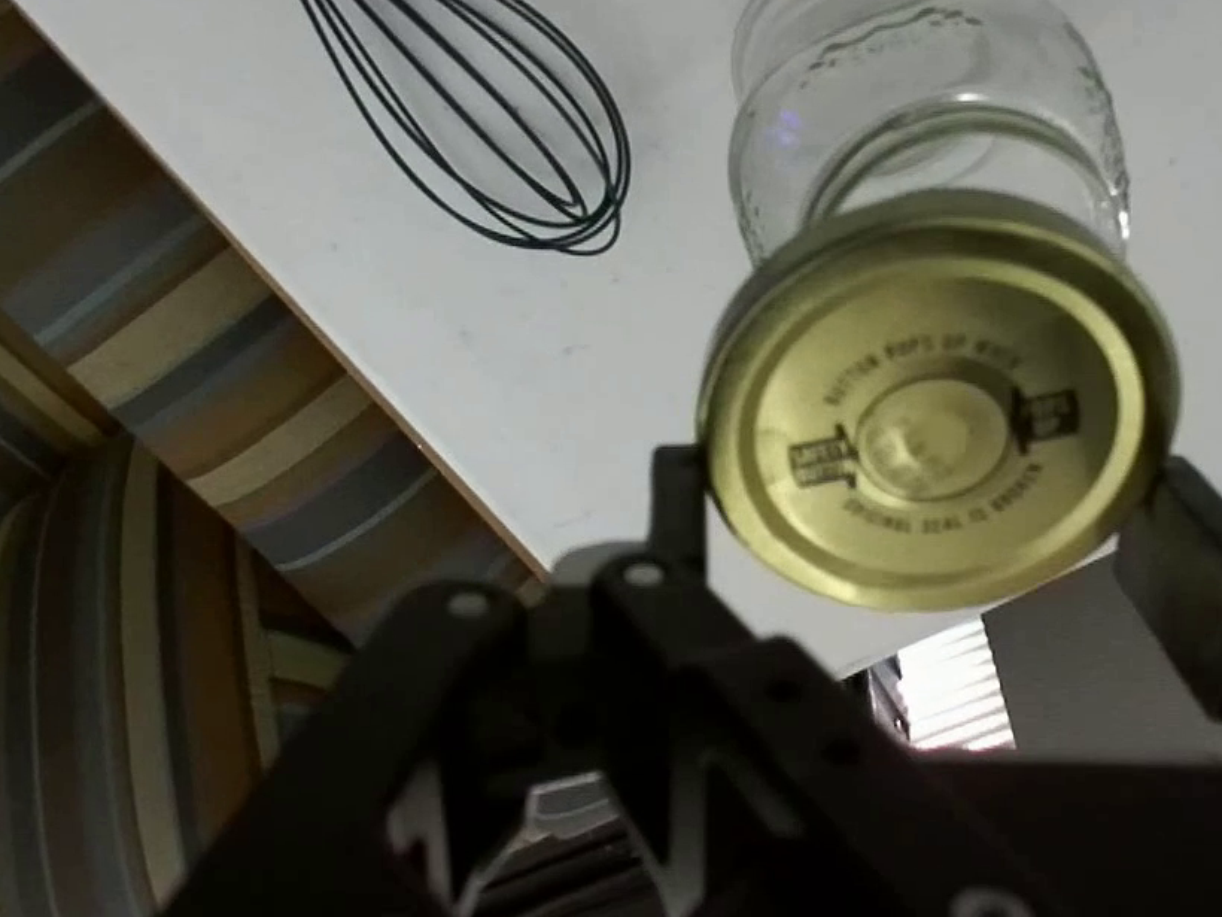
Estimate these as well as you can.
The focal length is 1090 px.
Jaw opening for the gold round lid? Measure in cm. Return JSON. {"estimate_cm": 6.5}
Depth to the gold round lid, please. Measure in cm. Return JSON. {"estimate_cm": 14.9}
